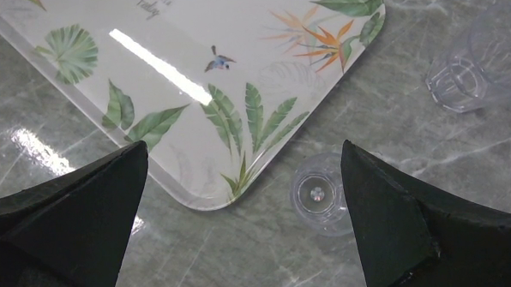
the tray at (197,26) separation from fingertips - 250 mm
